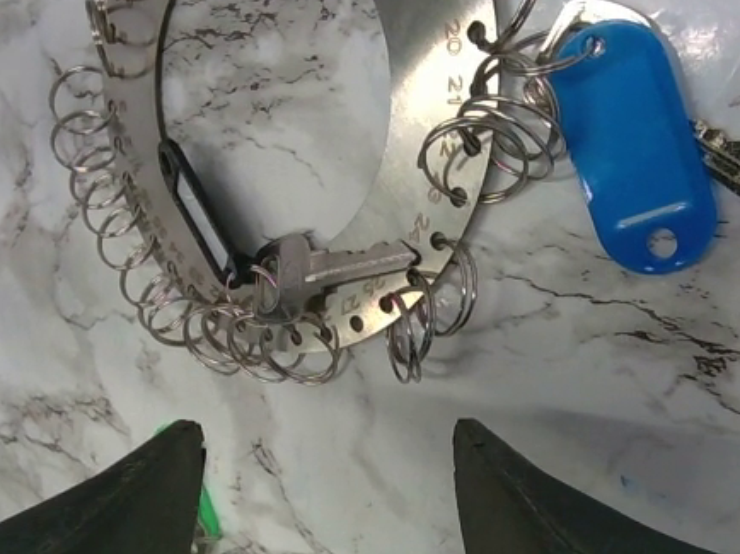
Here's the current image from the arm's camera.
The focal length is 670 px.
Question: In the camera image, is it false that the silver key seen at [307, 273] isn't on the blue-tagged key seen at [626, 125]'s left?
Answer: yes

Question: If a horizontal line sweeps down the photo from its top edge, which would it touch first, the silver key seen at [307, 273] or the blue-tagged key seen at [626, 125]?
Answer: the blue-tagged key

Question: From the camera's view, which side of the blue-tagged key seen at [626, 125] should I push, right or left, to slide it away from the silver key seen at [307, 273]?
Answer: left

Question: Would `dist(the blue-tagged key seen at [626, 125]) > dist(the silver key seen at [307, 273])` evaluate to true, with dist measured from the camera?
Answer: no

Question: If the two were slid sideways, each keeping its distance from the camera, until they overlapped in the picture, which of the blue-tagged key seen at [626, 125] or the silver key seen at [307, 273] would be partly hidden?
Answer: the silver key

